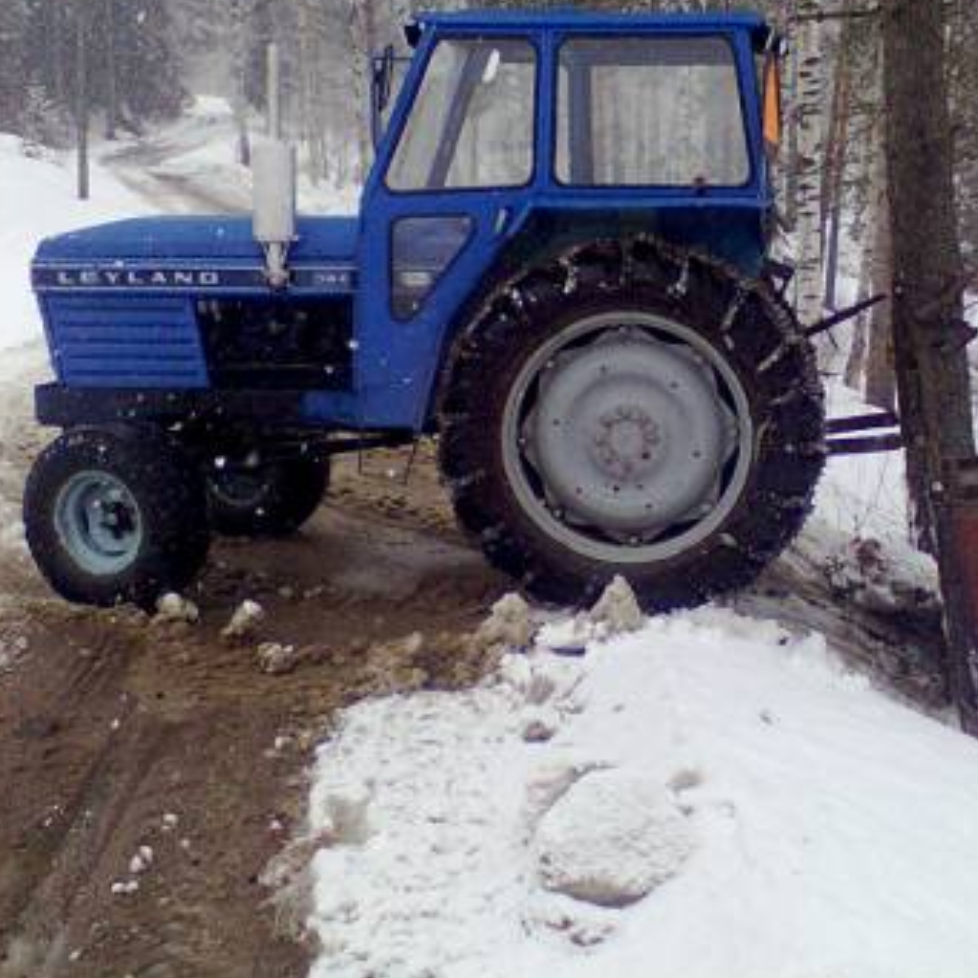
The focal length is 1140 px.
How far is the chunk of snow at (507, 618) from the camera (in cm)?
381.1
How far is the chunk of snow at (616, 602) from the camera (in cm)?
368.2
